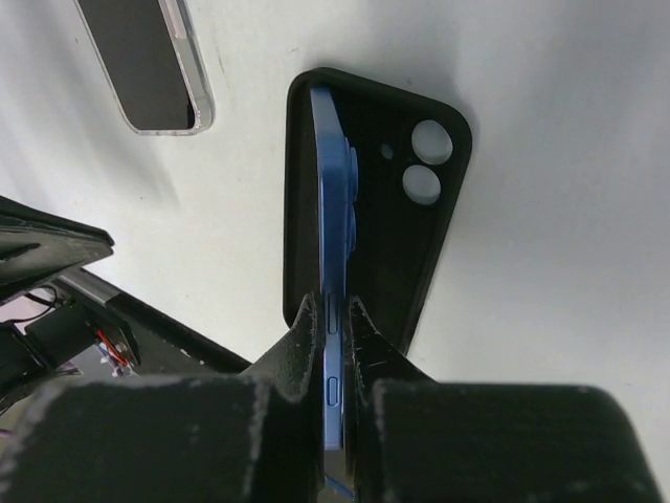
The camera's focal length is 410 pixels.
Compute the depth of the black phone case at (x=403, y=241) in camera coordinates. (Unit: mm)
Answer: 172
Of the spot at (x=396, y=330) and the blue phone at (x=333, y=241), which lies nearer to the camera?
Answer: blue phone at (x=333, y=241)
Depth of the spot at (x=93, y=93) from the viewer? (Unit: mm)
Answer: 267
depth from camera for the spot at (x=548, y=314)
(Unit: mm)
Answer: 154
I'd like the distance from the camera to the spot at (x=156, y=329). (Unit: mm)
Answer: 427
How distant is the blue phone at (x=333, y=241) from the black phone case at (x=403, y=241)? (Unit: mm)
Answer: 64
